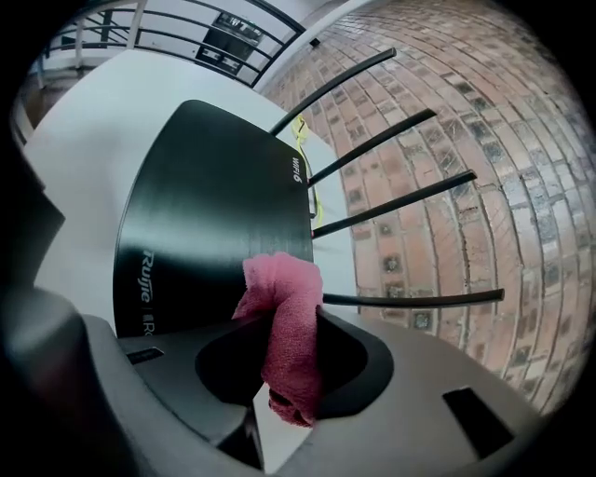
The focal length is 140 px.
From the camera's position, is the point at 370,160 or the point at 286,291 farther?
the point at 370,160

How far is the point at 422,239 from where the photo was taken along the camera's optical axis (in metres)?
0.236

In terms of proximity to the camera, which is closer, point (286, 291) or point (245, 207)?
point (286, 291)

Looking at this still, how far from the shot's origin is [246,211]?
0.121 m

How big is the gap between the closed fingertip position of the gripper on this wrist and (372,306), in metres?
0.085

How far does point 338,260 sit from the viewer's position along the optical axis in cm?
29.4

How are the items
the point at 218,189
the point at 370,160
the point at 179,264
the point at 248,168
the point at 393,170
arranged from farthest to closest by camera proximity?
the point at 370,160 > the point at 393,170 > the point at 248,168 > the point at 218,189 > the point at 179,264

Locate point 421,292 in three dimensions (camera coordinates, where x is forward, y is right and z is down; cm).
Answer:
(22.4, 25.3, 11.1)

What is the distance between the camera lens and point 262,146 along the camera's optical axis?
5.77 inches

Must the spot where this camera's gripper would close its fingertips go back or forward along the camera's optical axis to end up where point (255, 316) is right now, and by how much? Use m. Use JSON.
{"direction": "back", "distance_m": 0.021}

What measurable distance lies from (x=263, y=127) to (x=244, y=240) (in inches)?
9.24

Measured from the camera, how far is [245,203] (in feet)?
0.398

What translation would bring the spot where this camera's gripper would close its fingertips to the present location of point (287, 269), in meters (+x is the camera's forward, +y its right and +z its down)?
(0.003, -0.002, -0.028)

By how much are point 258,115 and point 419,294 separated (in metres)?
0.481

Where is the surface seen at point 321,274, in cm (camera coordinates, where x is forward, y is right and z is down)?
(24.6, 4.2, 6.5)

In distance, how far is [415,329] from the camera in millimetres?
212

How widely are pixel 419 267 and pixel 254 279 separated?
313 millimetres

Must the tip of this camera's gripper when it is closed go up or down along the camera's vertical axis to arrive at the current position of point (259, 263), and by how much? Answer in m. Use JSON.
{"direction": "up", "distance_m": 0.032}

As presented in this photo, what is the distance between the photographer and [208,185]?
0.327 feet

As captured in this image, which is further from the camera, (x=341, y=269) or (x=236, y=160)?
(x=341, y=269)

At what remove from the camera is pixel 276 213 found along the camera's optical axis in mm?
144

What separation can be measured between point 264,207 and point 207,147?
78mm

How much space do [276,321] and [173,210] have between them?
105 mm

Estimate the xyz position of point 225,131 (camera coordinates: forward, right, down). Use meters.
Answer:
(0.116, -0.075, -0.111)

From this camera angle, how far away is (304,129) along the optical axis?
0.300 meters

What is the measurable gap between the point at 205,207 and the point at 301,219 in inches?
4.14

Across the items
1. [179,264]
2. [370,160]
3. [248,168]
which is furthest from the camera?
[370,160]
